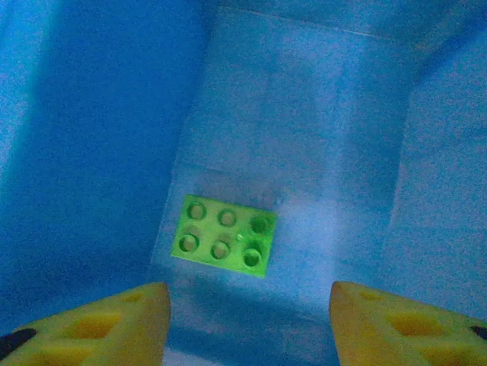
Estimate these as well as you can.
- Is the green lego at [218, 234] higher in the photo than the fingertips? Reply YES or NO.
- YES
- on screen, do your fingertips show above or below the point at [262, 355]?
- above
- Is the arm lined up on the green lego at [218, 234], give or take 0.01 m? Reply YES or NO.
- NO
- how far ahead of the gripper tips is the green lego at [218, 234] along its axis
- 0.054 m
